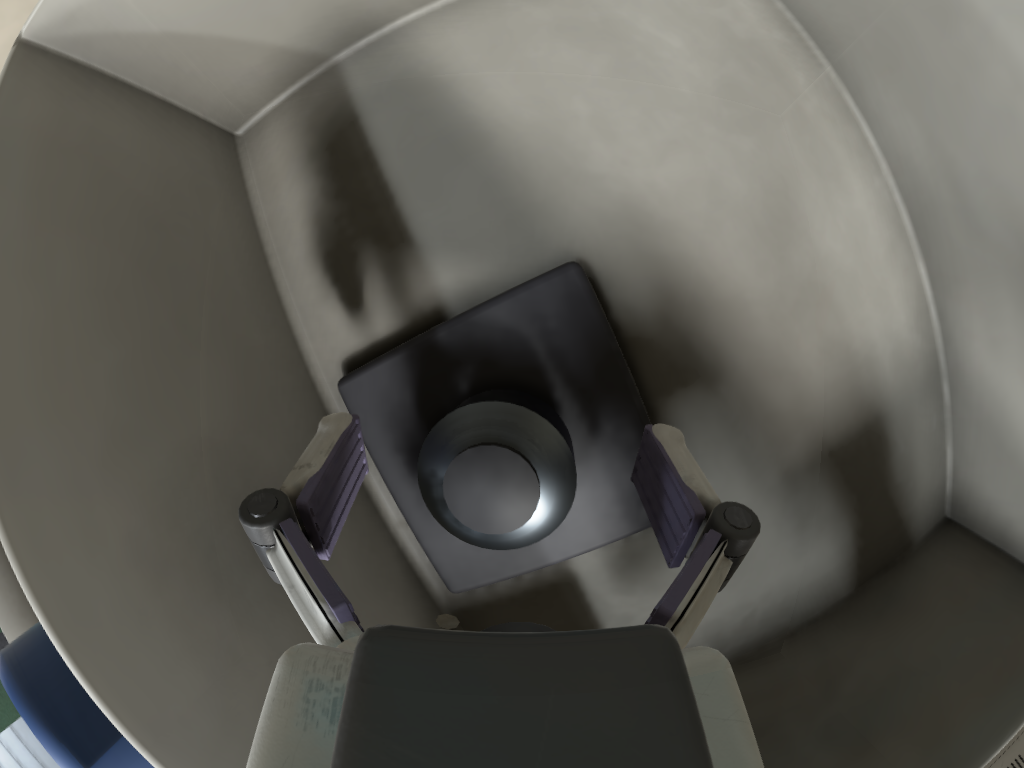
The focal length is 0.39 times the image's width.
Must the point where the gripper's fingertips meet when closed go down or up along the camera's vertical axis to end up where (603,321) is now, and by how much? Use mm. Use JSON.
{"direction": "up", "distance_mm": 49}

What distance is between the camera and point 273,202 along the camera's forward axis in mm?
185

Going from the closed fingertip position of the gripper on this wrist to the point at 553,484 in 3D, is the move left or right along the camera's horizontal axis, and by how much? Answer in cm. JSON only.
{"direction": "right", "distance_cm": 1.8}

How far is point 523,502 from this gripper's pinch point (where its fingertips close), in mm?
20

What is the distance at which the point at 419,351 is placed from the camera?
0.173 meters

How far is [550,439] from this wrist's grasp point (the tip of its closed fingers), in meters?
0.017

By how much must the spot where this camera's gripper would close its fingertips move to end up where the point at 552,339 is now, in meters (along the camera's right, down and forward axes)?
(0.021, -0.041, 0.032)

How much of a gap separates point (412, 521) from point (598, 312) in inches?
5.25

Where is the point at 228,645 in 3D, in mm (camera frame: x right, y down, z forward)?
(-88, 81, 82)

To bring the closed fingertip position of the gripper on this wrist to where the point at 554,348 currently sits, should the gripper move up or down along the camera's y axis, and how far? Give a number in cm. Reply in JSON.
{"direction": "up", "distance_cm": 3.7}

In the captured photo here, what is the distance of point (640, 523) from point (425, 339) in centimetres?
13.1

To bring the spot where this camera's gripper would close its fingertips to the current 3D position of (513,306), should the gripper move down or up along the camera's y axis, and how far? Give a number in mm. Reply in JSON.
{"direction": "up", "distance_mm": 55}

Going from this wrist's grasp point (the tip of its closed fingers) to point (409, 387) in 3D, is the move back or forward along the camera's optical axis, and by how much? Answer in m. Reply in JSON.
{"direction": "forward", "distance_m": 0.042}

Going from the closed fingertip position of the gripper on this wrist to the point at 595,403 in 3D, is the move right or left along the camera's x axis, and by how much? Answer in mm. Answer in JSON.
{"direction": "right", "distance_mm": 39}

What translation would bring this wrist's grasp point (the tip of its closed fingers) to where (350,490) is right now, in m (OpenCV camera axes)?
(-0.049, 0.012, -0.016)

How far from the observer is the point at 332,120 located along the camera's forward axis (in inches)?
6.89

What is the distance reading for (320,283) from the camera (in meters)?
0.189

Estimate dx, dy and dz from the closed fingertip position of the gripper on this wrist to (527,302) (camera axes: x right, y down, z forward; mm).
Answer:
(10, -57, 31)

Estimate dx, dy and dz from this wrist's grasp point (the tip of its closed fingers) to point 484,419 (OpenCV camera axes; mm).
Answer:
(-6, -10, 1)

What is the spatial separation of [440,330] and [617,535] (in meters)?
0.126
